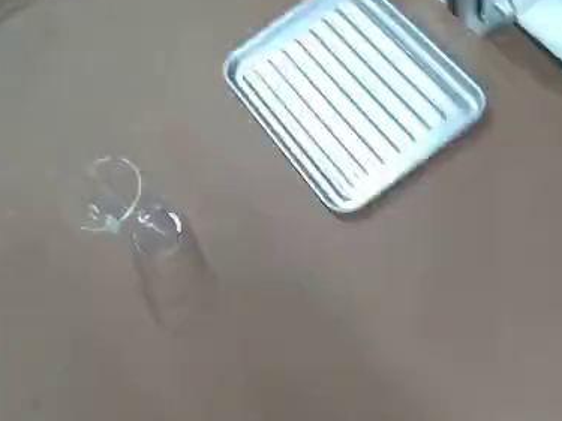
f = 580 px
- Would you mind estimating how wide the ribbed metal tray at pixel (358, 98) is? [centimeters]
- approx. 20.0 cm
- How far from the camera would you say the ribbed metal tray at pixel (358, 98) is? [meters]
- approx. 0.634 m
